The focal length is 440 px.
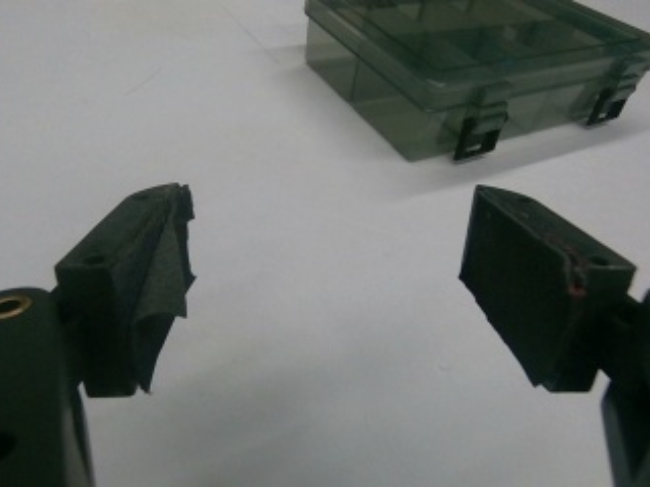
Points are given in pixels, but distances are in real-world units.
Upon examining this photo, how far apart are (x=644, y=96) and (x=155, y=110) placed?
1.192 ft

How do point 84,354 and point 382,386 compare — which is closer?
point 84,354

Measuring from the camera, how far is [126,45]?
290mm

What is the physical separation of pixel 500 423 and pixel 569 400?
1.17 inches

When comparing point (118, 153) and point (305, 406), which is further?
point (118, 153)

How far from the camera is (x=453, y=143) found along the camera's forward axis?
0.808 ft

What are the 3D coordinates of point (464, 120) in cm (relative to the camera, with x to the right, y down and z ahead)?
(7.2, -6.4, 23.2)

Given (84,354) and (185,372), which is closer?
(84,354)

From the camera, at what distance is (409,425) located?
0.14 metres

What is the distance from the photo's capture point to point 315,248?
188 millimetres

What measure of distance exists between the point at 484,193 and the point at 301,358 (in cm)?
8.4

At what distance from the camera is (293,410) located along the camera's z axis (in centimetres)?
13.9

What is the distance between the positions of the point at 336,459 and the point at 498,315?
0.225ft

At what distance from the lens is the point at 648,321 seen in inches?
2.73

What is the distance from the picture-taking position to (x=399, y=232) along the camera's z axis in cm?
20.2

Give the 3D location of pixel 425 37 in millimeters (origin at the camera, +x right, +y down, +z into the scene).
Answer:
(58, -120, 257)

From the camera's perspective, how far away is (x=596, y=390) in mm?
161
